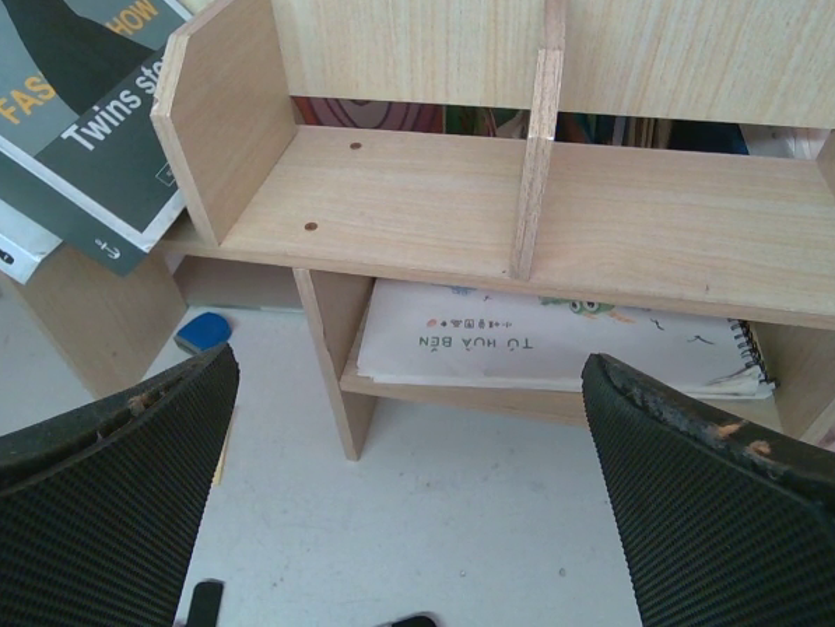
Input: sideways move needed to align with the spiral notebook near <442, 336> (inches)?
Output: Right by 0.8 in
Input: Sideways move to line up with the white book near <4, 235>, please. Measure in inches.
Output: Left by 8.4 in
Input: From the fingertips, how far forward (along the gripper axis) is the white book near <4, 235> (inches)?
Output: Around 4.9 in
Input: Tool tip moves 3 in along its heading. Still short of the spiral notebook near <442, 336> afterwards?
Output: Yes
